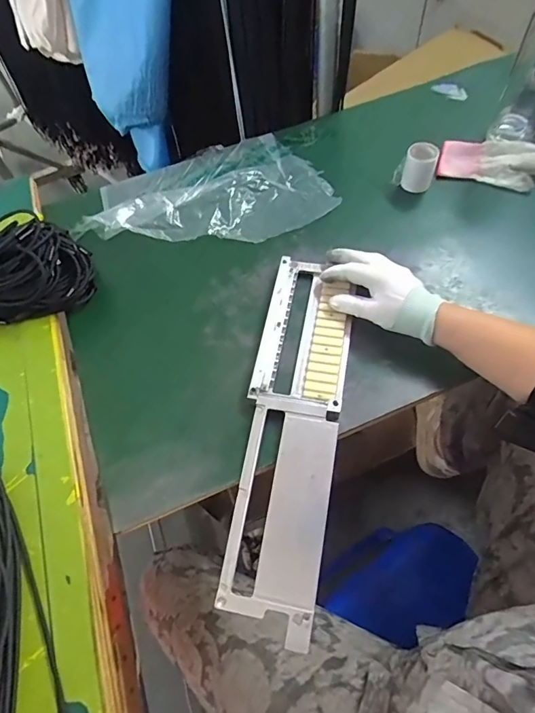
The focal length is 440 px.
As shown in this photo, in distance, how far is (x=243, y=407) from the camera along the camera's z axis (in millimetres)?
468

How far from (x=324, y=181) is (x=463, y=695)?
568mm

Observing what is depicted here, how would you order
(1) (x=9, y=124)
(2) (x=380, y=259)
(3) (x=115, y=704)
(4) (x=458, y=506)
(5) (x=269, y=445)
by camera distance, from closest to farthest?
1. (3) (x=115, y=704)
2. (5) (x=269, y=445)
3. (2) (x=380, y=259)
4. (4) (x=458, y=506)
5. (1) (x=9, y=124)

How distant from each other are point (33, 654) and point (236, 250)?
0.475 m

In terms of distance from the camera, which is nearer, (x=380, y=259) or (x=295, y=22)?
(x=380, y=259)

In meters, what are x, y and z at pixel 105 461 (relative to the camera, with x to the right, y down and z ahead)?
(-0.167, 0.108, 0.449)

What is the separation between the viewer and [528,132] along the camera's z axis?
638 mm

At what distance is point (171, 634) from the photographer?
54.2 cm

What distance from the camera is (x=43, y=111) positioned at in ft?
4.419

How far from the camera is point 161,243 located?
578 millimetres

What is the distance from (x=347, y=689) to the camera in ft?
1.515

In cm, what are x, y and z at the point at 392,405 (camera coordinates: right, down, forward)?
(13.4, 5.3, 46.8)

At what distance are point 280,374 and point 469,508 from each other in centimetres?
88.6

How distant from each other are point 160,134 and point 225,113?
0.155 metres

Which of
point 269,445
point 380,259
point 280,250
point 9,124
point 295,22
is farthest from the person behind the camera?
point 9,124

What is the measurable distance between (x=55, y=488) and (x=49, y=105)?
1277mm

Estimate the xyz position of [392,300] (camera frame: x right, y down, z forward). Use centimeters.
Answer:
(13.4, -6.0, 46.6)

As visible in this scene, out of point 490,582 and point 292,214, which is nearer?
point 490,582

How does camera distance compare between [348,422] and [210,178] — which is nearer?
[348,422]

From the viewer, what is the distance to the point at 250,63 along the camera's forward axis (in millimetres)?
727

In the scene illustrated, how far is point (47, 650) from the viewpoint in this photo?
0.359 meters

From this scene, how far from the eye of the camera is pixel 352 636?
515mm

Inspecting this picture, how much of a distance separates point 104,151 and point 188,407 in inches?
43.73
